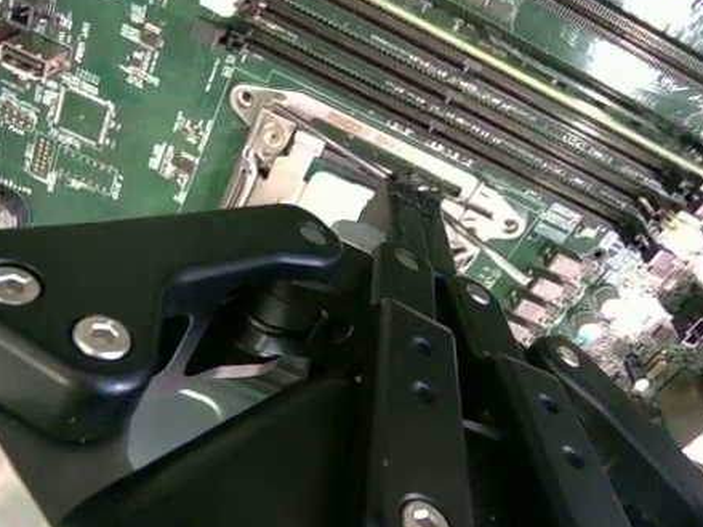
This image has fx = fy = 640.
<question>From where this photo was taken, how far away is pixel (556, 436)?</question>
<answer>0.086 m.</answer>
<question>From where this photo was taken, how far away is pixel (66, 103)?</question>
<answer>0.199 m.</answer>
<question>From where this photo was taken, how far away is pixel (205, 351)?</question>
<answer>0.106 m.</answer>
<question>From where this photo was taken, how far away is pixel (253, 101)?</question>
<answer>0.194 m.</answer>
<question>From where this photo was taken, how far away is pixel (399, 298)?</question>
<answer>0.107 m.</answer>
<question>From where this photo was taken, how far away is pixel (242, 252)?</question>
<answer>0.099 m.</answer>
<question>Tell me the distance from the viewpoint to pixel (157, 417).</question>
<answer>0.239 m.</answer>
